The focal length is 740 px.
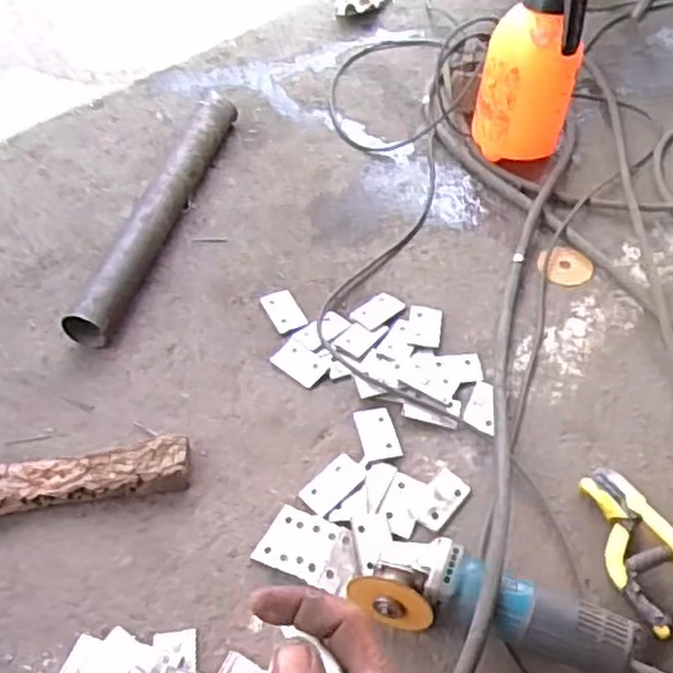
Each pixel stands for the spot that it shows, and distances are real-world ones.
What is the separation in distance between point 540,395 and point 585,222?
0.321 m

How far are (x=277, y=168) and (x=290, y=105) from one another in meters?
0.183

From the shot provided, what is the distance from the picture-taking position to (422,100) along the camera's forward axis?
1.296 metres

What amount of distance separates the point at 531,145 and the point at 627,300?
0.958ft

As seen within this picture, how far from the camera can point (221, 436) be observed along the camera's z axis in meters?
0.864

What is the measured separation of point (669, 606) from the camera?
2.491 ft

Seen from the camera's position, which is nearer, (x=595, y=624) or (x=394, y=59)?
(x=595, y=624)

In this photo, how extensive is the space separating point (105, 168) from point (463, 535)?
82.8 cm

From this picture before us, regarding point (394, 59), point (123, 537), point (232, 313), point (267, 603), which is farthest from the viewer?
point (394, 59)

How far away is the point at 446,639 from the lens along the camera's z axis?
0.706 m

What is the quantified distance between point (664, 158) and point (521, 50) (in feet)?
1.045

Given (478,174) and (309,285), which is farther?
(478,174)

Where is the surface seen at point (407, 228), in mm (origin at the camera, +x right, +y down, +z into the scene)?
(105, -160, 1103)

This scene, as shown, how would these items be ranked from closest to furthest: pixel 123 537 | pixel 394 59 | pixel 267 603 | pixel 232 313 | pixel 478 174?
pixel 267 603
pixel 123 537
pixel 232 313
pixel 478 174
pixel 394 59

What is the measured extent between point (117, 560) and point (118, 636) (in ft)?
0.280

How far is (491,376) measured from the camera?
90.2cm

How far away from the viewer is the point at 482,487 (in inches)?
32.12

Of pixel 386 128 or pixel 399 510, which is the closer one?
pixel 399 510

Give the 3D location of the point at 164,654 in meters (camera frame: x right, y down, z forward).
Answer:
(-0.163, 0.301, 0.696)

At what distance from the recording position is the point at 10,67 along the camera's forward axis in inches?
56.76

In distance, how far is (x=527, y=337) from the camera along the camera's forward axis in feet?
3.117

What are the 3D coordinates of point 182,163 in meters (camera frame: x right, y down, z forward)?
(-0.235, -0.264, 1.133)

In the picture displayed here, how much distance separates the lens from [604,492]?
79.2 centimetres
